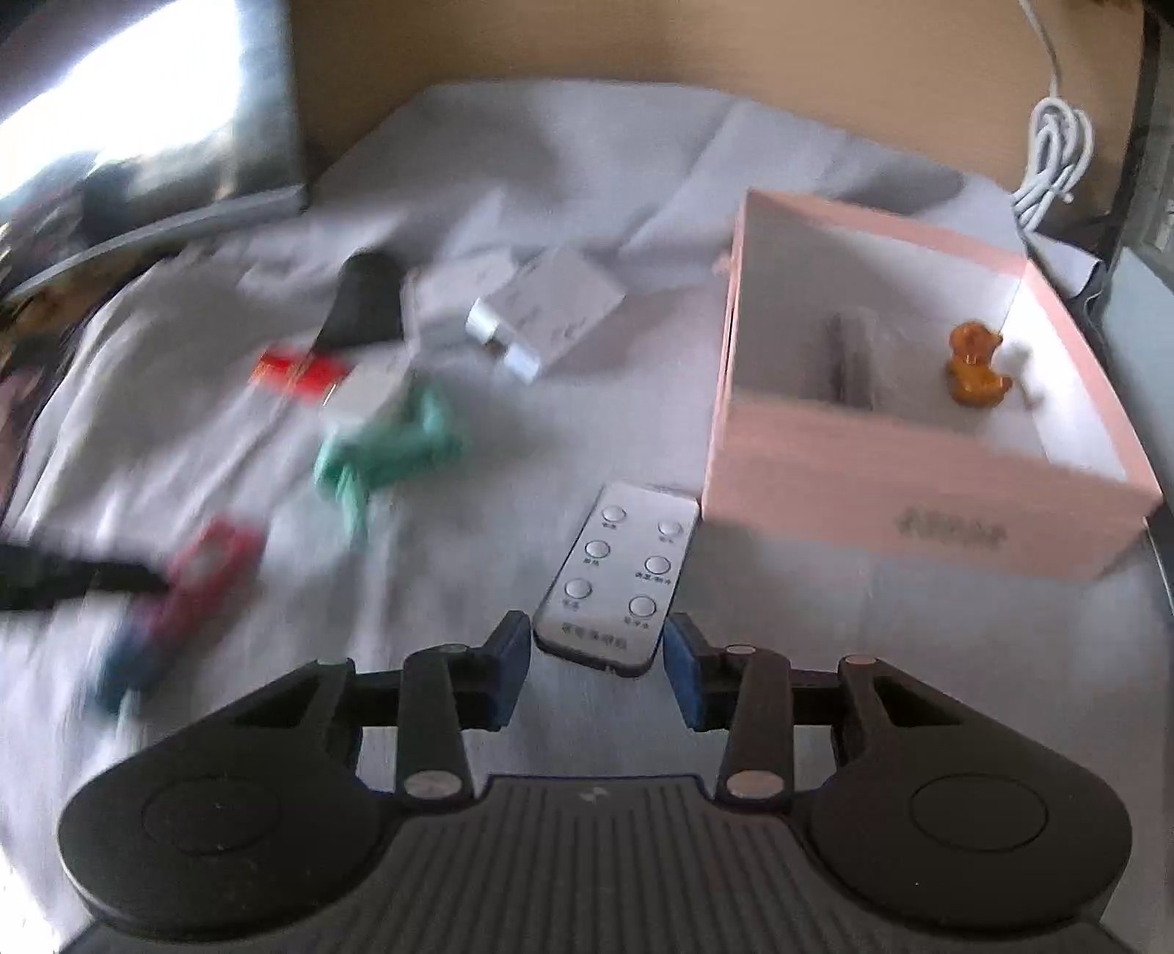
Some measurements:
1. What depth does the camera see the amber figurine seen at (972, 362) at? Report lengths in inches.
I'd estimate 9 inches.
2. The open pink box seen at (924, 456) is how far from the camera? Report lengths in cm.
It's about 16 centimetres away.
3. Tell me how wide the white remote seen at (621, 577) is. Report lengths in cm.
I'd estimate 4 centimetres.
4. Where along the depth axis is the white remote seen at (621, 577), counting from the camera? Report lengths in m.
About 0.19 metres.
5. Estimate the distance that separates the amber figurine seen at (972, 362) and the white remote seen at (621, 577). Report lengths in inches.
9 inches
